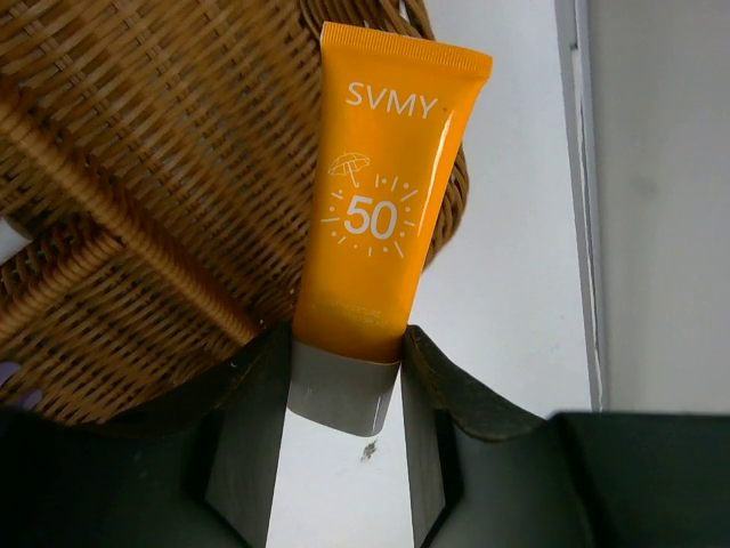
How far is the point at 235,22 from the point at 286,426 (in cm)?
24.4

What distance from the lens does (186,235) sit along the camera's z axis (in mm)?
207

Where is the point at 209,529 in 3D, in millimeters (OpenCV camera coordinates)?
(-26, 42, 75)

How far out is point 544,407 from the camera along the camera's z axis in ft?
1.730

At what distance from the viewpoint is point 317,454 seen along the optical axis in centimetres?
34.4

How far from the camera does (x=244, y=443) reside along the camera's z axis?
8.9cm

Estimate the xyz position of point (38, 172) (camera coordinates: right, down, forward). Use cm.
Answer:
(-12.3, -4.1, 16.8)

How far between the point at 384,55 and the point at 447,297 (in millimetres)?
247

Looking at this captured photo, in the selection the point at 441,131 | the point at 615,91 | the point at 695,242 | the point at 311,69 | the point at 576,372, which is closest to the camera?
the point at 441,131

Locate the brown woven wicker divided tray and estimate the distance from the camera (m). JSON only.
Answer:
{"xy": [127, 171], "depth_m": 0.182}

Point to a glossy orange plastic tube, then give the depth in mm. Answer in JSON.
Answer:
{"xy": [382, 206], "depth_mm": 121}

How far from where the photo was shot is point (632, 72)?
0.986 ft

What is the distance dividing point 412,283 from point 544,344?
1.233 ft

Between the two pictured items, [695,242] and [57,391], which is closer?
[57,391]

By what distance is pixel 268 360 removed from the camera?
0.361 feet

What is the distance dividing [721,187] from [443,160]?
29.8 centimetres

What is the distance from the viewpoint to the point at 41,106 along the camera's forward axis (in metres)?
0.158

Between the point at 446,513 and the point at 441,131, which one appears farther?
the point at 441,131

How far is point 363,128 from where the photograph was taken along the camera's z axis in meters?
0.116
